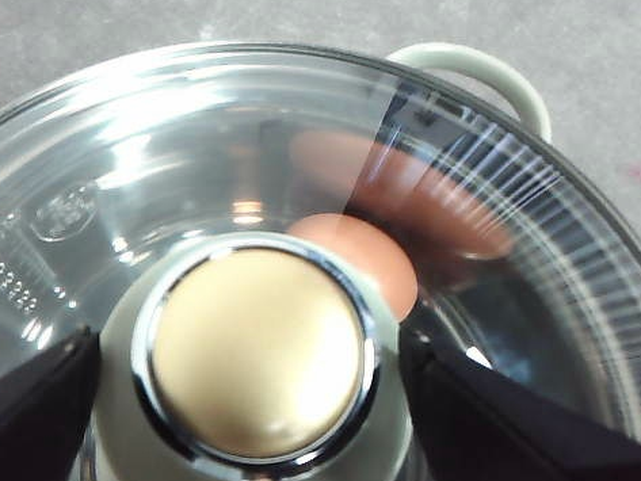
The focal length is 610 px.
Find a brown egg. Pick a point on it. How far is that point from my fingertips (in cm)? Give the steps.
Where the fingertips would meet: at (248, 344), depth ≈ 13.3 cm
Brown egg: at (351, 239), depth ≈ 23.9 cm
Ahead = object depth − fingertip depth = 23.9 − 13.3 = 10.6 cm
Right of the fingertips ≈ 4.0 cm
Down from the fingertips ≈ -2.0 cm
Total distance = √(ahead² + right² + down²) = √(10.6² + 4.0² + (-2.0)²) = 11.5 cm
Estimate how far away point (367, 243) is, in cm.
23.9
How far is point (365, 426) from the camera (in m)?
0.105
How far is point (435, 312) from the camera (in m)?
0.240
